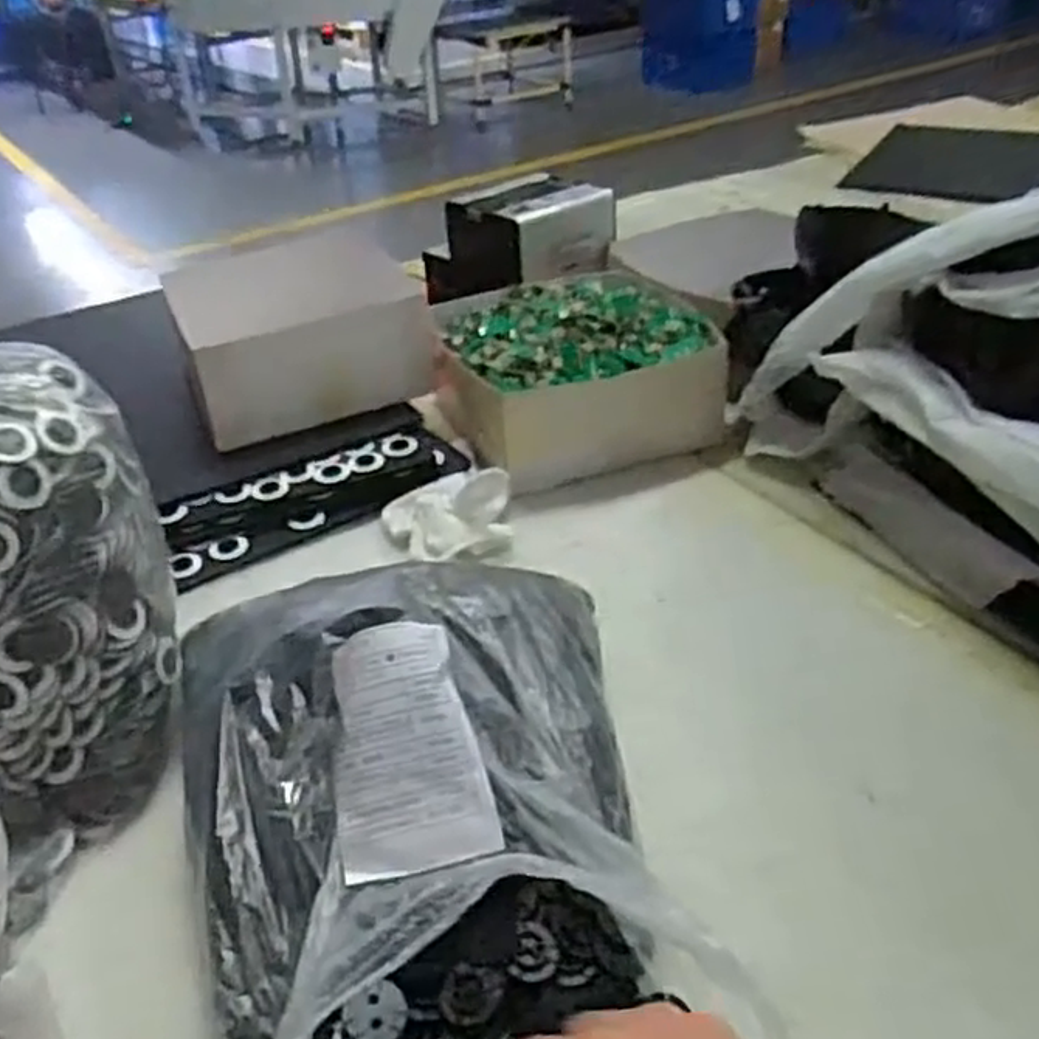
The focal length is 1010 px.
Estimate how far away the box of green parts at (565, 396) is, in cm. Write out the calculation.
Edge pixels: (437, 385), (726, 385)
Physical span ~ 25.8 cm
Apparent span = 726 - 437 = 289 px
Distance from the camera = focal length * physical span / apparent span = 1010 * 25.8 / 289 = 90.2 cm
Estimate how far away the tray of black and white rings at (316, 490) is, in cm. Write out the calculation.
Edge pixels: (171, 566), (461, 450)
Physical span ~ 25.4 cm
Apparent span = sqrt((461 - 171)**2 + (566 - 450)**2) = 312 px
Distance from the camera = focal length * physical span / apparent span = 1010 * 25.4 / 312 = 82.2 cm
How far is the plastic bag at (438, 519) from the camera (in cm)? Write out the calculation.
Edge pixels: (381, 514), (508, 514)
Physical span ~ 9.7 cm
Apparent span = 508 - 381 = 127 px
Distance from the camera = focal length * physical span / apparent span = 1010 * 9.7 / 127 = 77.1 cm
